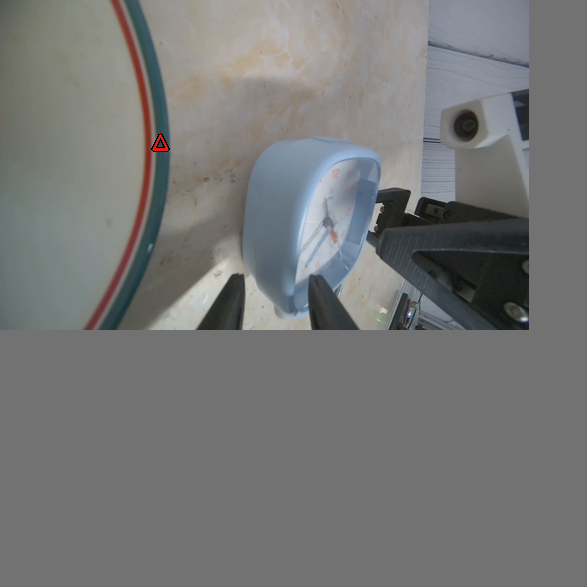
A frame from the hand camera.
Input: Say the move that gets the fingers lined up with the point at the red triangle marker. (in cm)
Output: 4.5 cm to the left, then 6.5 cm up.
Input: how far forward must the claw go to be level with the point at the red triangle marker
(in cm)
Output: 1.0 cm.
